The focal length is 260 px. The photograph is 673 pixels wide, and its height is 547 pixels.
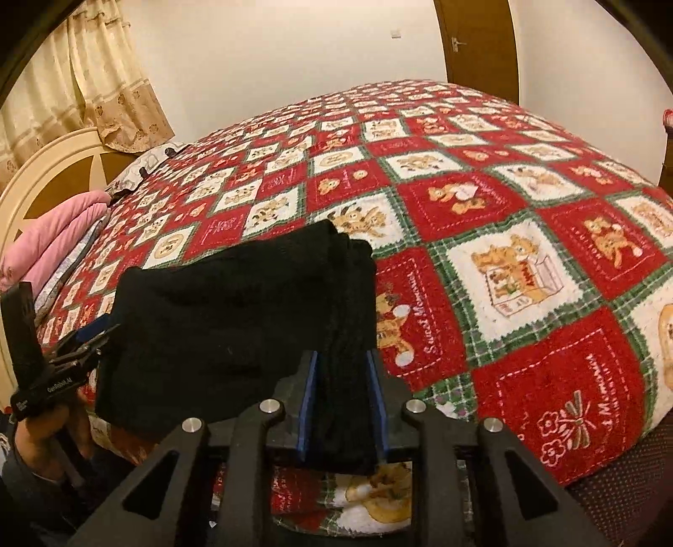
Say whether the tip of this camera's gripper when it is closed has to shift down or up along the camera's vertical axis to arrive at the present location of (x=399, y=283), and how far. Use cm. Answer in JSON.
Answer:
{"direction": "up", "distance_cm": 4.1}

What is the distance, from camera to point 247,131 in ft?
2.559

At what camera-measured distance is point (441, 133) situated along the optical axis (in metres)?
0.366

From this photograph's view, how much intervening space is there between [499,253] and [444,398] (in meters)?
0.099

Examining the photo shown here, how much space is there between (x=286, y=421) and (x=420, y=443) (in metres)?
0.040

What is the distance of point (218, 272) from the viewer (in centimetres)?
16.0

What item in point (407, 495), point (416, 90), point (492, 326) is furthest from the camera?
point (416, 90)

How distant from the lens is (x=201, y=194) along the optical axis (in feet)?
1.433

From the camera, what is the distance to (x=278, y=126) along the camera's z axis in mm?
711

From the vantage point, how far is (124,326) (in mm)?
154

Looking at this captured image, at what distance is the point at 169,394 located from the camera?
0.125 metres

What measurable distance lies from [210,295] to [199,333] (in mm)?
27

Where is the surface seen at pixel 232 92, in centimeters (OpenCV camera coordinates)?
(-94.8, -174.8, 165.8)

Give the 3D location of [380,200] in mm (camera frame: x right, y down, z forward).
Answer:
(39, -84, 231)

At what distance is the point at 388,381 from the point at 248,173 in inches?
19.10

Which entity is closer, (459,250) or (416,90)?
(459,250)

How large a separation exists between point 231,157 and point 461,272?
2.099 ft

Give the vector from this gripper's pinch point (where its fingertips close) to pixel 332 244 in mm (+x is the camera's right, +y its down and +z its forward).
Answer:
(-5, -63, 20)

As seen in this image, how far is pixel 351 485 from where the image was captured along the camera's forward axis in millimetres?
109

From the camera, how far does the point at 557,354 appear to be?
0.089 meters

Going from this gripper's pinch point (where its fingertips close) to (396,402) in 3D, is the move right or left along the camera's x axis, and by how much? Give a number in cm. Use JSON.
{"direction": "right", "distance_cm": 1.8}

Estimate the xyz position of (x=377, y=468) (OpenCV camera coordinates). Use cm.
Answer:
(1.8, 8.6, 10.2)

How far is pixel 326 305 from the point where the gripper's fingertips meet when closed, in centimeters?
3.0

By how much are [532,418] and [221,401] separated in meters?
0.155

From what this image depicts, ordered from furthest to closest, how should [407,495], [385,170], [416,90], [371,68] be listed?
[371,68]
[416,90]
[385,170]
[407,495]

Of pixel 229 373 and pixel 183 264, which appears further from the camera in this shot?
pixel 183 264

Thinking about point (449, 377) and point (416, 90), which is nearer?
point (449, 377)
